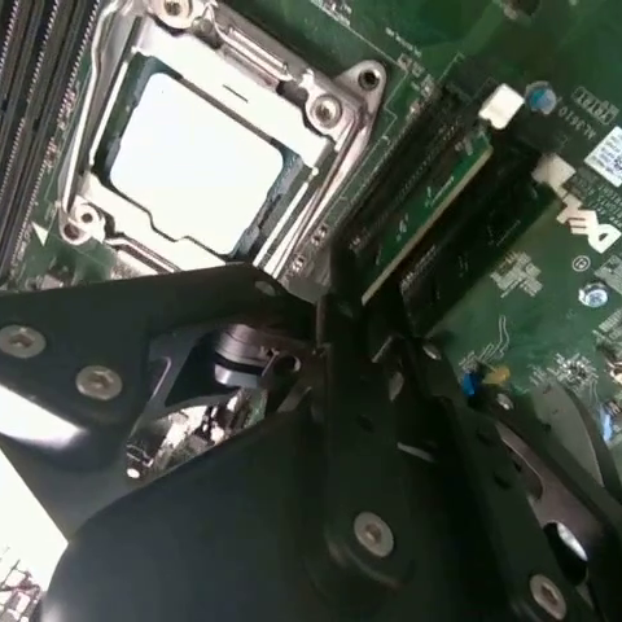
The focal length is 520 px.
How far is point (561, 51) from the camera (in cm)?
12.7
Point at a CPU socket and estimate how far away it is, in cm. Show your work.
Position in the image: (217, 145)
Edges: (82, 107), (339, 186)
Apparent size = √((339 − 82)² + (186 − 107)²) = 269 px
Actual size ≈ 7.8 cm
Depth = focal length × actual size ÷ apparent size = 520 × 7.8 ÷ 269 = 15.1 cm
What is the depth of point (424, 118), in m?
0.138
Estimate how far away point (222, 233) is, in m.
0.158
